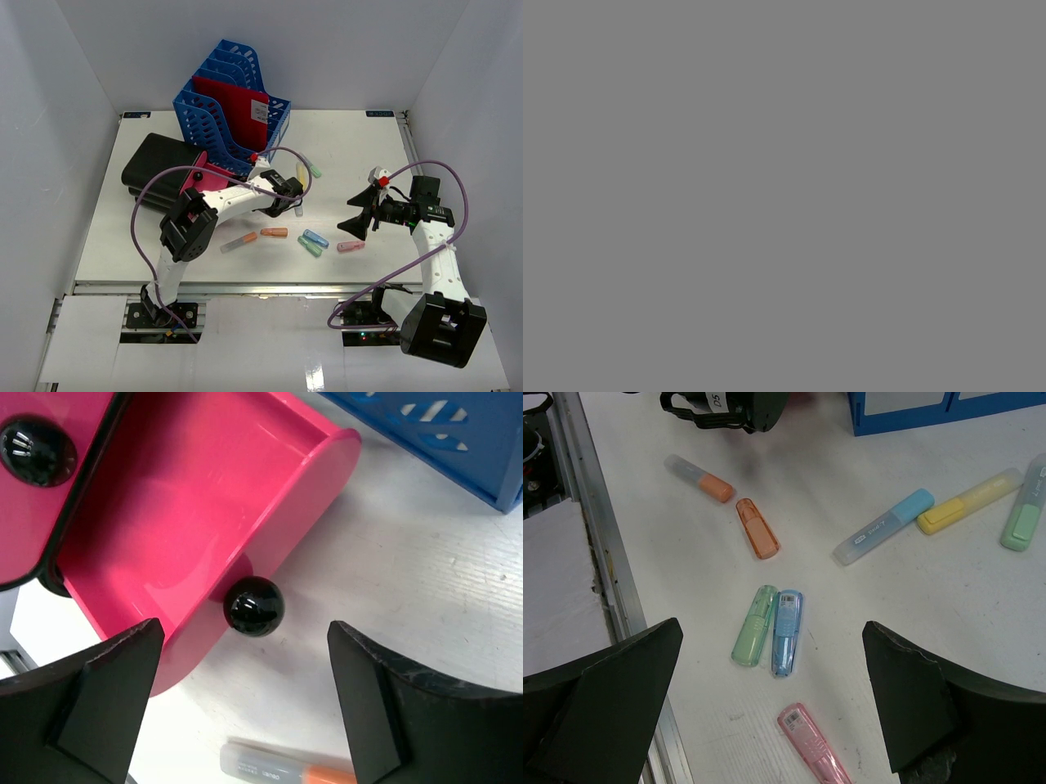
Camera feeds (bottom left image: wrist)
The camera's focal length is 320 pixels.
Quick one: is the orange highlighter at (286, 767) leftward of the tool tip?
No
